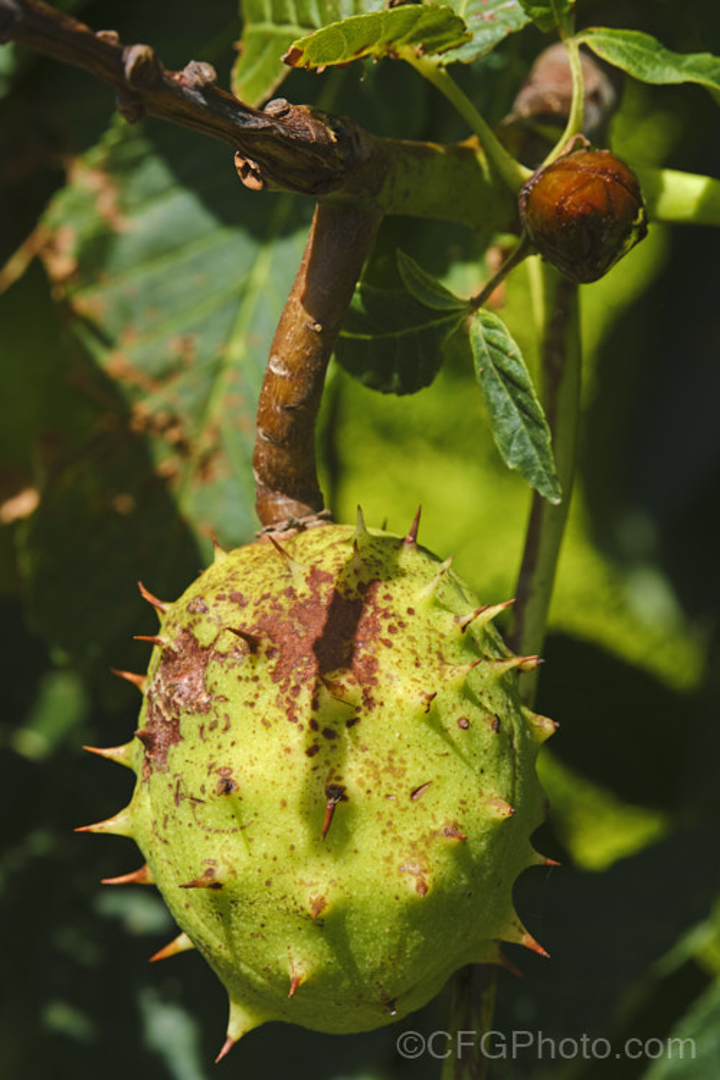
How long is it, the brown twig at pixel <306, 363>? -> approx. 0.034 meters
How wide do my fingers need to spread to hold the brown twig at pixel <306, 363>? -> approx. 0.006 meters
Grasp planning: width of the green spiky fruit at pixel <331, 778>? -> approx. 0.049 meters
